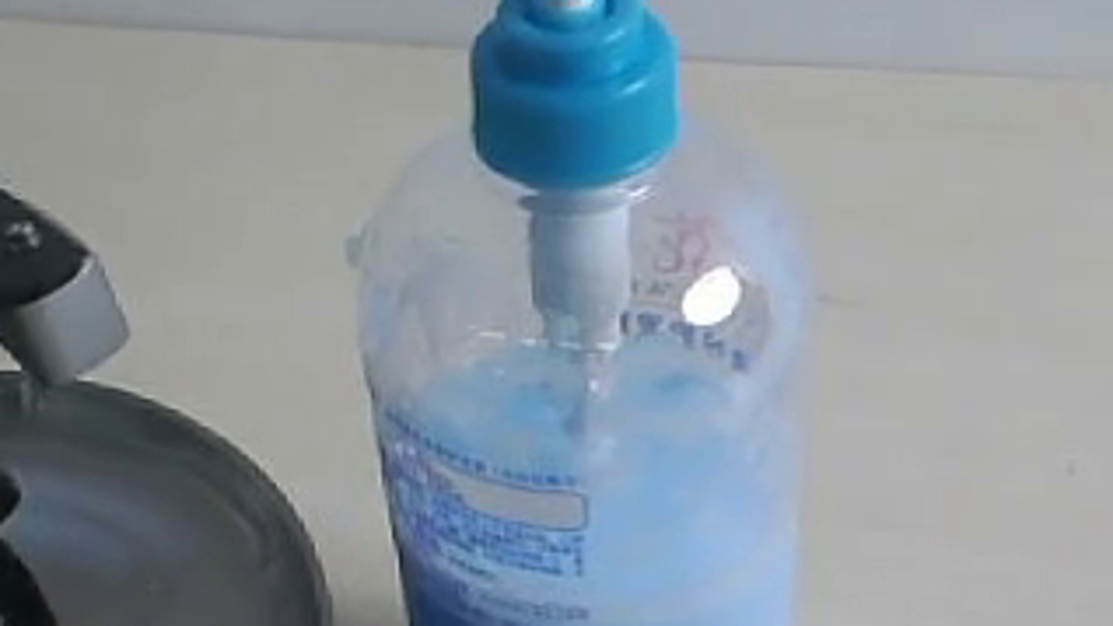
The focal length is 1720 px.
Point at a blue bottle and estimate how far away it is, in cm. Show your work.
Pixel: (586, 561)
Opposite edges: (357, 340), (807, 269)
Span in the image = √((807 - 357)² + (340 - 269)²) = 456 px
Real span ≈ 8.4 cm
Depth = focal length × real span / span in the image = 1720 × 8.4 / 456 = 31.7 cm
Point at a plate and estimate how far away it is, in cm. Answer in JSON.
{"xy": [225, 575], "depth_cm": 49.1}
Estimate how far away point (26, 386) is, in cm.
53.0
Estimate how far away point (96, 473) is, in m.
0.520
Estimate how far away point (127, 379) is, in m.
0.560
